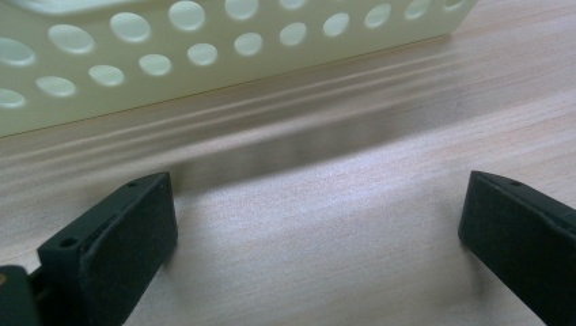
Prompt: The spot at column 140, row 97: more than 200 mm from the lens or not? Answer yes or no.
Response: No

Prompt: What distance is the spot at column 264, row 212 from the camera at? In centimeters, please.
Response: 10.0 cm

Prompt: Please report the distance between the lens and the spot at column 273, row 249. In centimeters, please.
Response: 9.6 cm

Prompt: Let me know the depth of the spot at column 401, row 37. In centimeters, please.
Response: 11.6 cm

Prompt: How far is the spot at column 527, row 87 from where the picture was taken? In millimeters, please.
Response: 118 mm

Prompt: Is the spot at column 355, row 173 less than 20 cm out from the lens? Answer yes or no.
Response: Yes

